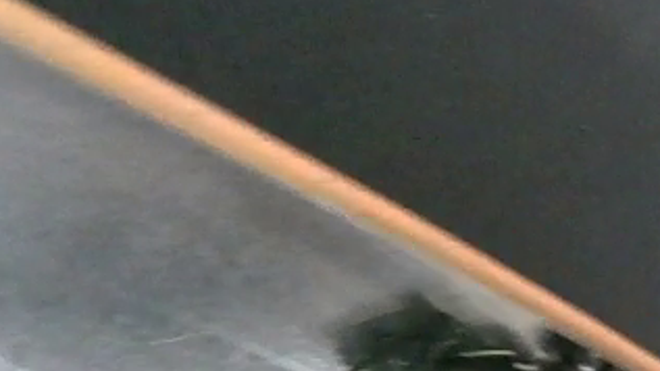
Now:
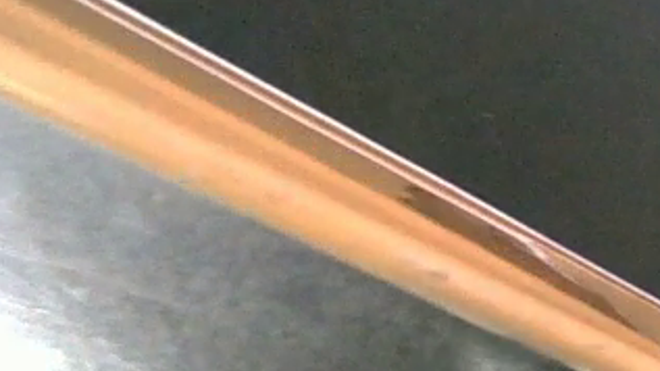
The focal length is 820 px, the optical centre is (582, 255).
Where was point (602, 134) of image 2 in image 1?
[391, 96]
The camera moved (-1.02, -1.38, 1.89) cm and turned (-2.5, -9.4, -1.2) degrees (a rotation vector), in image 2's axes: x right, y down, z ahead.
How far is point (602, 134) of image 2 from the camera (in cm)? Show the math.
Same point in image 1: (391, 96)
Lens distortion: small
With the camera's turn undone = (391, 96) rotated by (2.5, 9.4, 1.2) degrees = (531, 60)
Parallax in y = 60 - 134 = -74 px
Pixels from centre = 60 - 255 = -195 px
Depth = (focal length * move down - pixels from centre * move ahead) / parallax = (820 * (-1.38) - (-195) * 1.89) / (-74) = (-1131.6 - (-368.55)) / (-74) = -763.05 / (-74) = 10.3 cm
